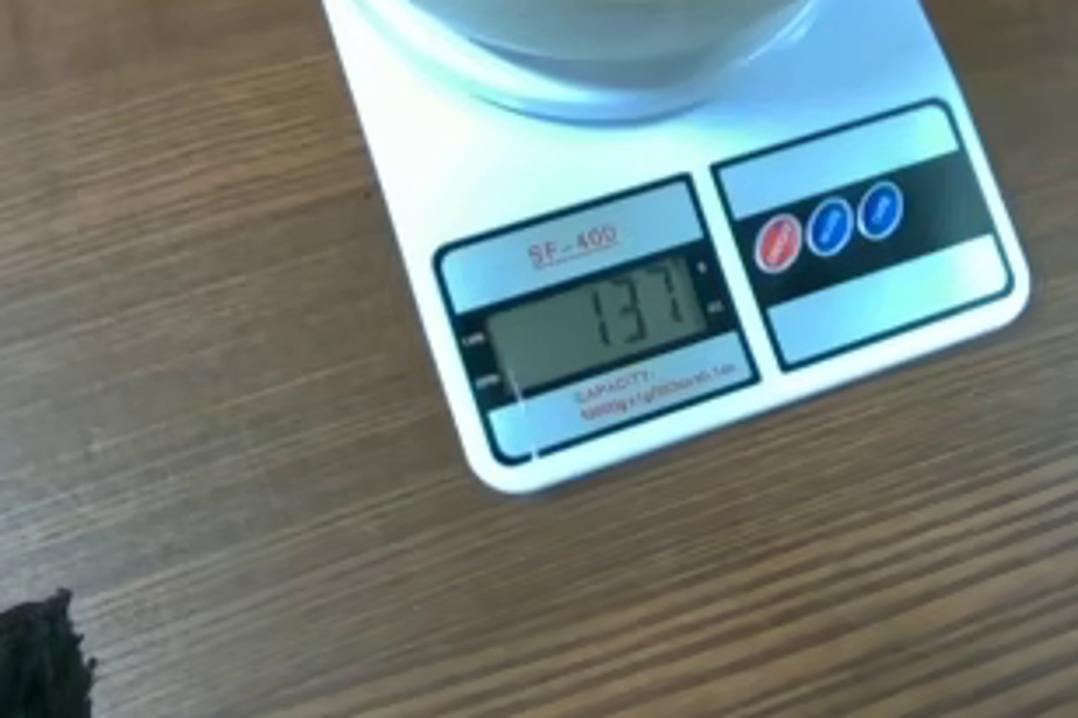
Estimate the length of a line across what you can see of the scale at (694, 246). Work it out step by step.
Actual size ≈ 15.0 cm
Edge pixels: (395, 211), (933, 31)
Apparent size = √((933 - 395)² + (211 - 31)²) = 567 px
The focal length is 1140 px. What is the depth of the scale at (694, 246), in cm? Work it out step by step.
Depth = focal length × actual size / apparent size = 1140 × 15.0 / 567 = 30.2 cm
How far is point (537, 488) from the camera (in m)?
0.283
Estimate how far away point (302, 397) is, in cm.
28.4
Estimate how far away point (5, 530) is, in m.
0.268
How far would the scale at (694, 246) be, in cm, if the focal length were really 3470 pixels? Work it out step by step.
Depth = focal length × actual size / apparent size = 3470 × 15.0 / 567 = 91.8 cm
